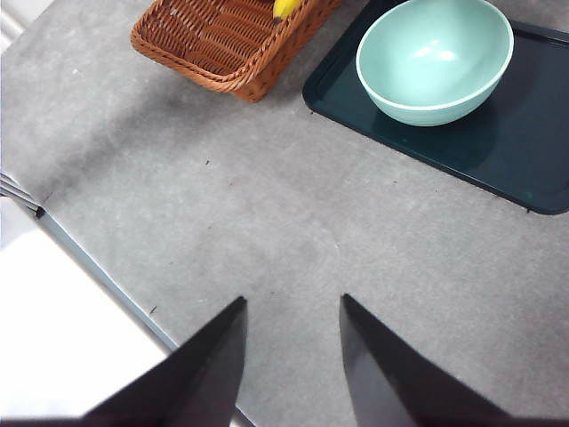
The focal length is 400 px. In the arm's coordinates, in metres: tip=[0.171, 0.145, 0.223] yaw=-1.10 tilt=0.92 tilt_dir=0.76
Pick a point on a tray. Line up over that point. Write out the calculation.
Tray: pixel (508, 147)
Going straight down, the gripper lands at: (387, 381)
Gap right in the picture ≈ 0.117 m
Gap up in the picture ≈ 0.174 m
Picture right, in the arm's axes = (cos(yaw), sin(yaw)) = (cos(-1.10), sin(-1.10)) = (0.454, -0.891)
Picture up, in the arm's axes = (-sin(yaw), cos(yaw)) = (0.891, 0.454)
Move = gap right × picture right + gap up × picture up = 0.117 × (0.454, -0.891) + 0.174 × (0.891, 0.454) = (0.208, -0.025) m
Target = tip + move = (0.171, 0.145) + (0.208, -0.025) = (0.379, 0.120) m
Length of the move = √(0.208² + (-0.025)²) = 0.209 m
Lined up before the move (within 0.02 m)? 0.209 ≥ 0.02, so no
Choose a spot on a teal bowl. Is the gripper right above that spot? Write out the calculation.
Teal bowl: pixel (431, 60)
Going straight down, the gripper lands at: (387, 381)
Gap right in the picture ≈ 0.072 m
Gap up in the picture ≈ 0.279 m
Picture right, in the arm's axes = (cos(yaw), sin(yaw)) = (cos(-1.10), sin(-1.10)) = (0.454, -0.891)
Picture up, in the arm's axes = (-sin(yaw), cos(yaw)) = (0.891, 0.454)
Move = gap right × picture right + gap up × picture up = 0.072 × (0.454, -0.891) + 0.279 × (0.891, 0.454) = (0.281, 0.063) m
Target = tip + move = (0.171, 0.145) + (0.281, 0.063) = (0.452, 0.208) m
Length of the move = √(0.281² + 0.063²) = 0.288 m
Lined up (within 0.02 m)? 0.288 ≥ 0.02, so no
